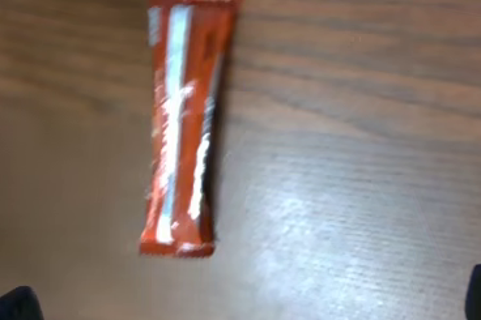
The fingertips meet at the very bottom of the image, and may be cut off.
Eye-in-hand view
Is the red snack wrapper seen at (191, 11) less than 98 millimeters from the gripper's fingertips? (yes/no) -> No.
